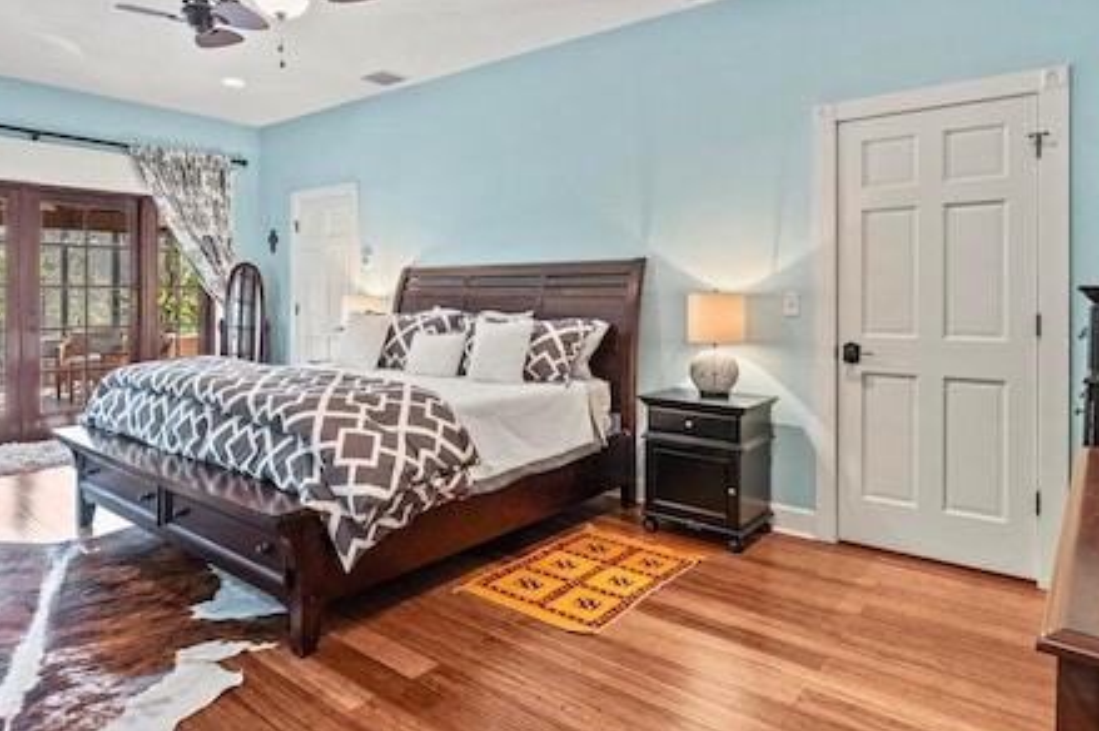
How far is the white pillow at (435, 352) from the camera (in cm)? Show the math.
Opposite edges: (406, 354), (464, 354)
Physical span ≈ 34.2 cm
Span in the image = 464 - 406 = 58 px
Focal length ≈ 730 px
Depth = focal length · physical span / span in the image = 730 · 34.2 / 58 = 430.4 cm
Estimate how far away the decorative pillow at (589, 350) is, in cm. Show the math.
Opposite edges: (601, 319), (578, 379)
Physical span ≈ 36.7 cm
Span in the image = √((601 - 578)² + (379 - 319)²) = 64 px
Depth = focal length · physical span / span in the image = 730 · 36.7 / 64 = 418.6 cm
